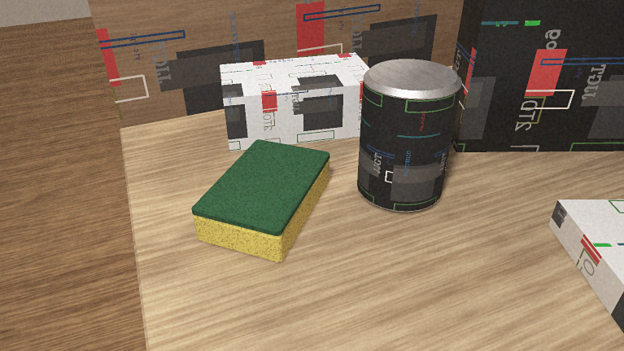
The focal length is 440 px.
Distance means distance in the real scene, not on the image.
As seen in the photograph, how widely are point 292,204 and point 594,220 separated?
21.7 centimetres

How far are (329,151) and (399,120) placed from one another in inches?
5.59

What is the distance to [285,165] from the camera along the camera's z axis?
376 millimetres

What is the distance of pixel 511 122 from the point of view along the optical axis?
434mm

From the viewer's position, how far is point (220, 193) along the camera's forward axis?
34.4 centimetres

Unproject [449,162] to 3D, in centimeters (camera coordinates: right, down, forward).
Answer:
(13.5, -1.3, 43.8)

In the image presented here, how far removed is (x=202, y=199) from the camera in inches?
13.26

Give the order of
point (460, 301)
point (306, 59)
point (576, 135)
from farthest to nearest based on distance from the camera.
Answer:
1. point (306, 59)
2. point (576, 135)
3. point (460, 301)

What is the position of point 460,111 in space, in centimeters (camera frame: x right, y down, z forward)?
(14.6, -6.2, 43.6)

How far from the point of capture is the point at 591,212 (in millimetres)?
331

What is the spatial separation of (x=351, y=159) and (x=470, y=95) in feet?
0.415

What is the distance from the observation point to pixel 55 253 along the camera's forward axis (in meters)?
1.453

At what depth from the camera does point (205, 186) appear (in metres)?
0.407

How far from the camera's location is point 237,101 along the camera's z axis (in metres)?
0.429

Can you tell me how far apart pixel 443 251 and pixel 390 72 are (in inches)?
5.57

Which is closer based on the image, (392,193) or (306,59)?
(392,193)

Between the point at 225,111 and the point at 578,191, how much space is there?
33.1 cm

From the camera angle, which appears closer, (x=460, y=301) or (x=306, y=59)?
(x=460, y=301)

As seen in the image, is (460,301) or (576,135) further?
(576,135)

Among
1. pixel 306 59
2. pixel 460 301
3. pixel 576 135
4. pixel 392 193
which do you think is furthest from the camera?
pixel 306 59

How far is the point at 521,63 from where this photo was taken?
40.1 centimetres

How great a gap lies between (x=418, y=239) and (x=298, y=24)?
0.558 meters

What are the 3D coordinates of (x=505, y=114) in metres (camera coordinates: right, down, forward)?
(0.186, -0.059, 0.429)
